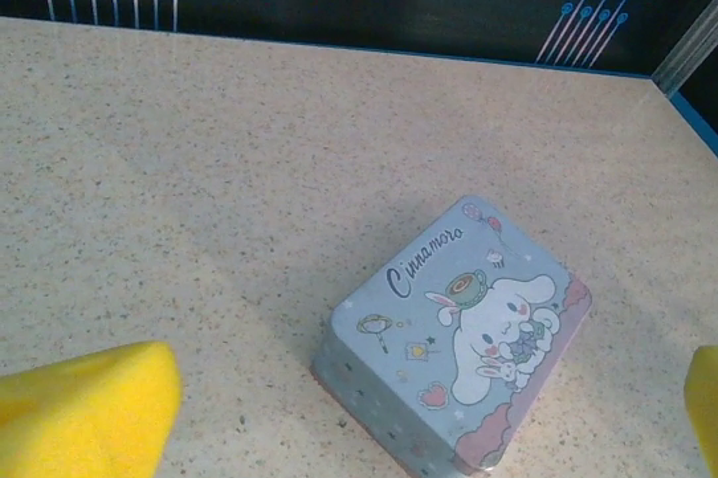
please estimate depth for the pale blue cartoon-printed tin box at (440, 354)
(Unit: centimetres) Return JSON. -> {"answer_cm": 31.9}
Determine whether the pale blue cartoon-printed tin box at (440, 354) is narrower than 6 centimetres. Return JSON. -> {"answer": false}
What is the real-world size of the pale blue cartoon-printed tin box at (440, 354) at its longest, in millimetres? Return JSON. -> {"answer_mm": 186}
